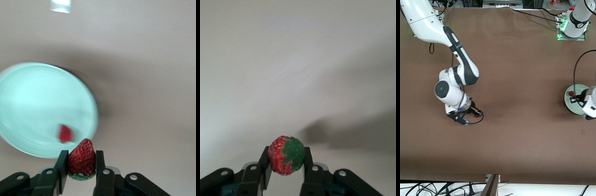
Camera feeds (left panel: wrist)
| closer to viewer the pale green plate at (33, 102) vs the red strawberry at (81, 156) | red strawberry |
| the red strawberry at (81, 156) width (mm) | 25 |
